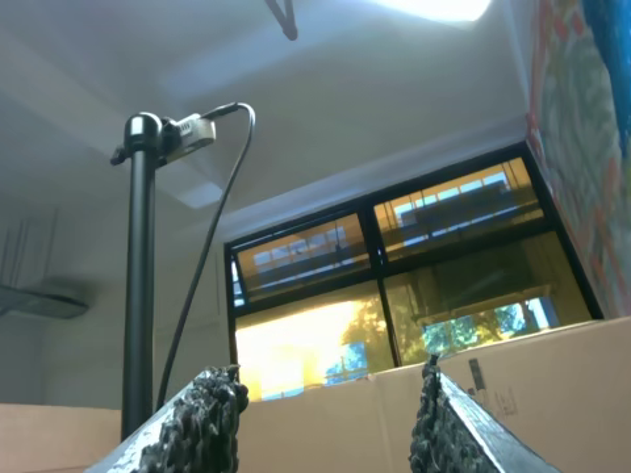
depth excess of the spot at pixel (x=44, y=230) over the spot at pixel (x=573, y=192): 1.8 m.
lens-to-spot at pixel (x=575, y=202) distance: 2.2 m.
which nearer the spot at pixel (x=443, y=348) vs the spot at pixel (x=226, y=444): The spot at pixel (x=226, y=444).
est. distance the spot at pixel (x=44, y=230) to the spot at pixel (x=573, y=192): 4.2 m.
the spot at pixel (x=351, y=317) camera distance: 3.1 m.
the spot at pixel (x=443, y=348) → the spot at pixel (x=575, y=202) length: 1.2 m.
the spot at pixel (x=571, y=256) camera depth: 2.5 m.
